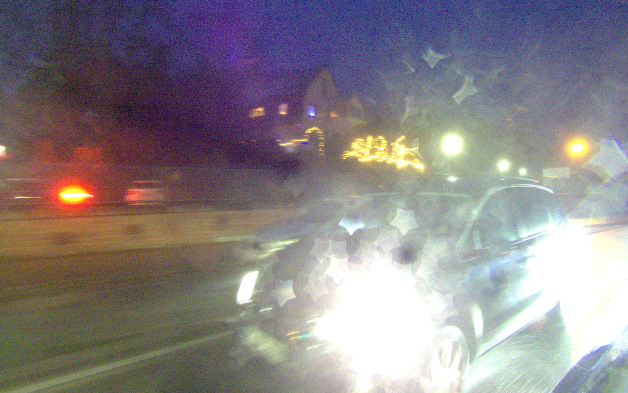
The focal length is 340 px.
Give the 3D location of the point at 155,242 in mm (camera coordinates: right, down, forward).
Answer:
(-4150, 1164, 8939)

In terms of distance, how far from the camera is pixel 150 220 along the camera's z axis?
8896mm

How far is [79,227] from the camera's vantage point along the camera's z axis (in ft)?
26.0

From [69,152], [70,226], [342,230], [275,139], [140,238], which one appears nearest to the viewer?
[342,230]

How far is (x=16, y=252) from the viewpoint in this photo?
7.18m

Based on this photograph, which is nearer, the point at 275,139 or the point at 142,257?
the point at 142,257

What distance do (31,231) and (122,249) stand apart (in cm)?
183

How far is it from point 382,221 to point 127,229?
682 centimetres

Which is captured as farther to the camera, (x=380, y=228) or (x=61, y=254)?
(x=61, y=254)

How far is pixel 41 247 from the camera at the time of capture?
744 centimetres

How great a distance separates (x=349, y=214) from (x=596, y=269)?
6459mm

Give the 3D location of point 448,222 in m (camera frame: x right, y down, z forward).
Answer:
(1.29, 0.24, 3.31)

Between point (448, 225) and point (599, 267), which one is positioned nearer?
point (448, 225)

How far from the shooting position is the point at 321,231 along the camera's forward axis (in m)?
3.75

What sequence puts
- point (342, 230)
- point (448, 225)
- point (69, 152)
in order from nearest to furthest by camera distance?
point (448, 225) < point (342, 230) < point (69, 152)

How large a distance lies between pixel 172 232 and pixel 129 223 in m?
1.05

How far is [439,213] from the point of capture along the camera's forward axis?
5.24 m

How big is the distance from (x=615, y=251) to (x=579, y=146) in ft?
63.0

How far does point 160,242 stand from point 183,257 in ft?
2.44

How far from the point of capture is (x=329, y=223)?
3.83m

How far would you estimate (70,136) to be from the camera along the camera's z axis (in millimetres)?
20807

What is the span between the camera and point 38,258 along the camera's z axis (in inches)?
291

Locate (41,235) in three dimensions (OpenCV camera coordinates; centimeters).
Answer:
(-597, 82, 745)
